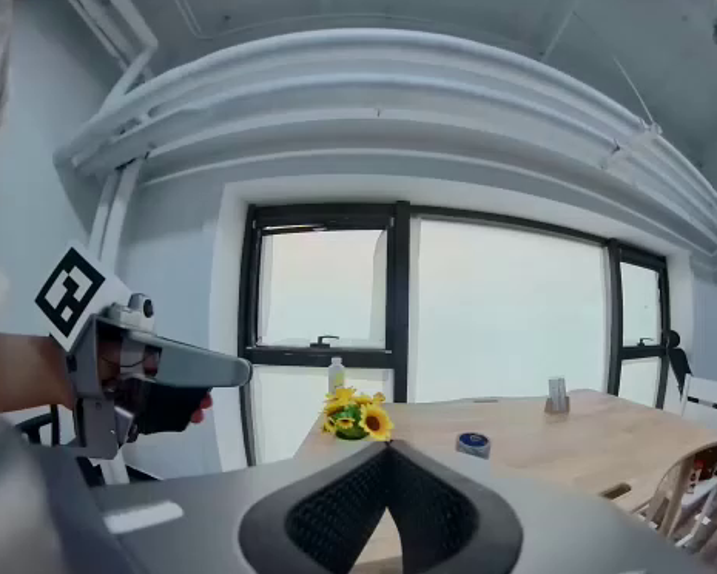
depth to point (377,314) = 129 cm.
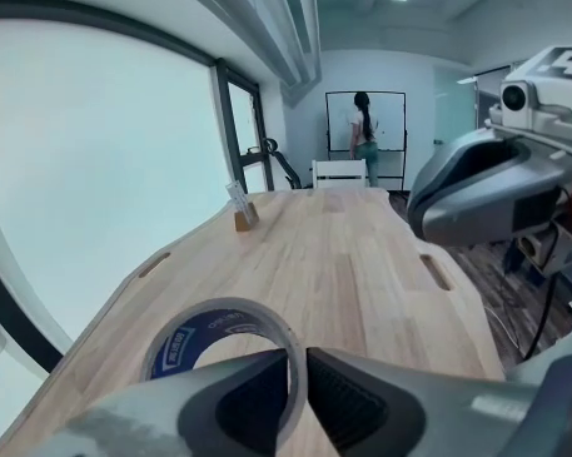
depth to point (383,336) = 21 cm.
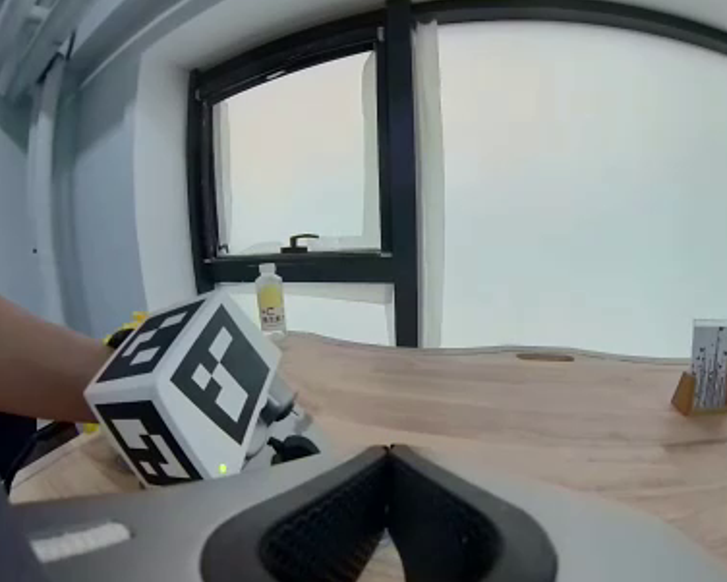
depth to point (569,374) = 45 cm.
